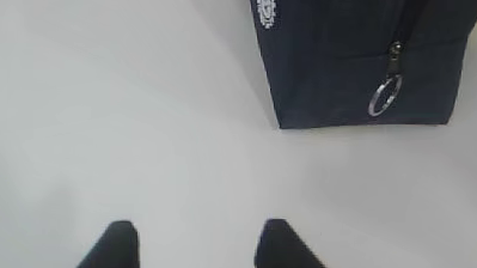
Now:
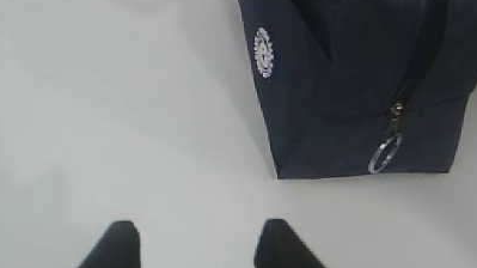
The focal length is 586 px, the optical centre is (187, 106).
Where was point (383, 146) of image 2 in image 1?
[382, 87]
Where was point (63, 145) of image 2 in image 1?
[69, 97]
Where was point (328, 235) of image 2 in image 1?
[328, 180]
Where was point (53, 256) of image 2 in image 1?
[58, 200]
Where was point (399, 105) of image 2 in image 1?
[399, 44]
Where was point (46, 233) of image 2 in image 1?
[51, 179]
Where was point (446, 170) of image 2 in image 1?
[445, 120]
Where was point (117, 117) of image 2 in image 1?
[122, 72]
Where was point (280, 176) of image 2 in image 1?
[281, 125]
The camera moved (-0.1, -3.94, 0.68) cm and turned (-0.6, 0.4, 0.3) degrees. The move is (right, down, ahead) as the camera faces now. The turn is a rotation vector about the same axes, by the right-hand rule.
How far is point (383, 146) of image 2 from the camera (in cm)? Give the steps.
Same point in image 1: (382, 87)
Lens distortion: small
Corrected for the turn = (382, 87) rotated by (0.6, -0.4, -0.3) degrees = (377, 80)
Parallax in y = 80 - 146 = -66 px
Pixels from centre = 80 - 106 = -26 px
Depth = (focal length · move down - pixels from centre · move ahead) / parallax = (586 · (-3.94) - (-26) · 0.68) / (-66) = (-2308.84 - (-17.68)) / (-66) = -2291.16 / (-66) = 34.7 cm
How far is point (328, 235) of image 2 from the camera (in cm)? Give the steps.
Same point in image 1: (328, 180)
Lens distortion: small
Corrected for the turn = (328, 180) rotated by (0.6, -0.4, -0.3) degrees = (324, 173)
Parallax in y = 173 - 235 = -62 px
Pixels from centre = 173 - 106 = 67 px
Depth = (focal length · move down - pixels from centre · move ahead) / parallax = (586 · (-3.94) - 67 · 0.68) / (-62) = (-2308.84 - 45.56) / (-62) = -2354.4 / (-62) = 38.0 cm
